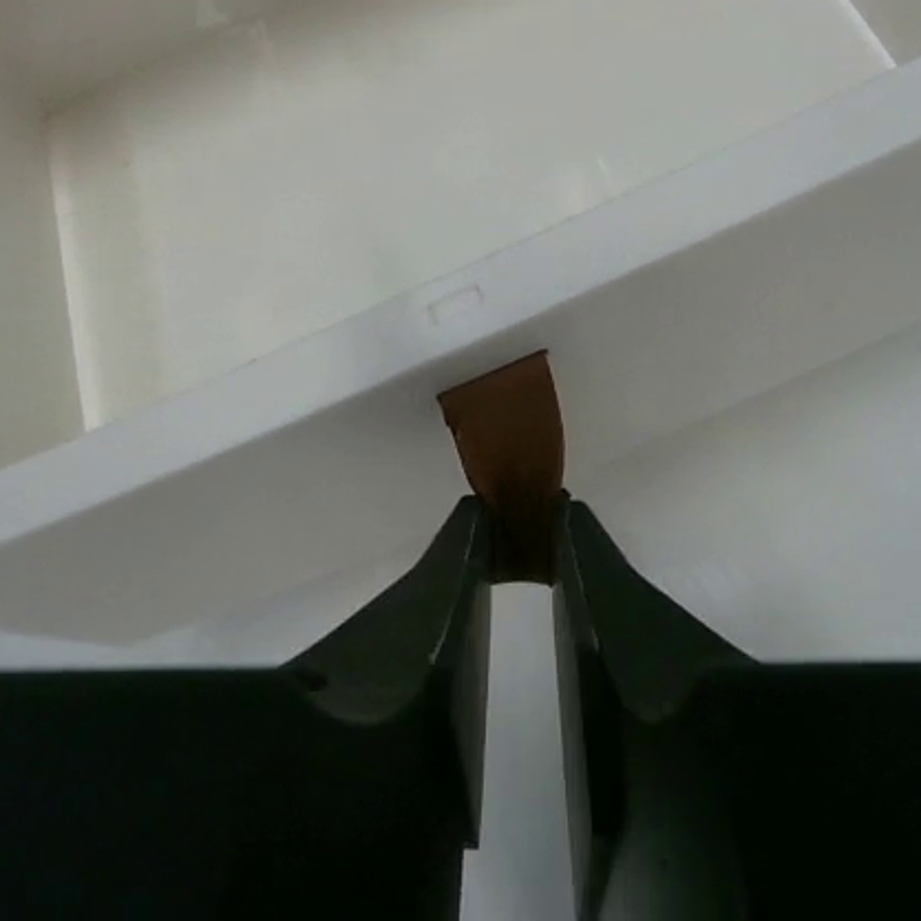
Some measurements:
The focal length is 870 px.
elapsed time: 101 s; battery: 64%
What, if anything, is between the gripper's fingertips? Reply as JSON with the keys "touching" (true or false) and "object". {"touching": true, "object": "brown tab"}
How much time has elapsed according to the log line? The elapsed time is 101 s.
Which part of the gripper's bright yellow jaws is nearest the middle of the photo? The jaws aren't bright yellow but dark, nearly black, and their tips are nearest the middle.
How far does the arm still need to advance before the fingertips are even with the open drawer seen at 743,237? Around 2.8 cm
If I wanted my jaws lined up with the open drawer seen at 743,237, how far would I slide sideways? Right: 3.6 cm
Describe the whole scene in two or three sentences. A dark two-fingered gripper reaches up from the bottom of the photo and grips a brown tab on the front of a white, drawer-like compartment. The compartment is open at the top, and the part of its inside that can be seen looks empty. Its front edge runs diagonally across the view.
